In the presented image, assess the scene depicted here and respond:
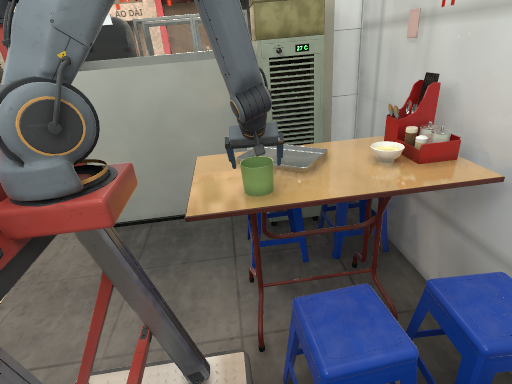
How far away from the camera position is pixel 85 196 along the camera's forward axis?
0.438 meters

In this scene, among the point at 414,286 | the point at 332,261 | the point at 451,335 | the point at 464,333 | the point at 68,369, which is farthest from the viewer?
the point at 332,261

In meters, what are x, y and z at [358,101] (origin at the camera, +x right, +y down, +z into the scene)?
(0.709, -0.626, 2.107)

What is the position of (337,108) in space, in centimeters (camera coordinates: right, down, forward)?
(56.6, -58.0, 211.5)

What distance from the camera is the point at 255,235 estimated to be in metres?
1.219

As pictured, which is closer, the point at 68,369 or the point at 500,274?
the point at 500,274

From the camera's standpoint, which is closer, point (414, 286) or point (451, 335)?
point (451, 335)

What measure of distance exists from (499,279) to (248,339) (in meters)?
0.959

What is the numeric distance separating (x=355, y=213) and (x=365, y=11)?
1.309 meters

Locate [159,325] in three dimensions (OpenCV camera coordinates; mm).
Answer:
(-274, 379, 864)

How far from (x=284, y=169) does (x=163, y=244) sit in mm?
1241

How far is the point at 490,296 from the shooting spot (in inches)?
34.83

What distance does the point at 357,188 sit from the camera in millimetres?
979

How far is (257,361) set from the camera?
1.243 meters

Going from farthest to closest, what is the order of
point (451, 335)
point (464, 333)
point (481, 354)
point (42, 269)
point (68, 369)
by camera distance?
point (42, 269) > point (68, 369) > point (451, 335) > point (464, 333) > point (481, 354)

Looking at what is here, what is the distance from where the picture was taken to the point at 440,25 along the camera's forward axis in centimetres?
125.5

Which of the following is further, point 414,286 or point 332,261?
point 332,261

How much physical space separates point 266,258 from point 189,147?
0.937m

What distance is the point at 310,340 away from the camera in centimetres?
80.8

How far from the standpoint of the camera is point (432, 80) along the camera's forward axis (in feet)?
3.856

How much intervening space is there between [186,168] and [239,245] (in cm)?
68.7

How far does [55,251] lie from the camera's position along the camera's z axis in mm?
2085

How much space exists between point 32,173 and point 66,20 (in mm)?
202
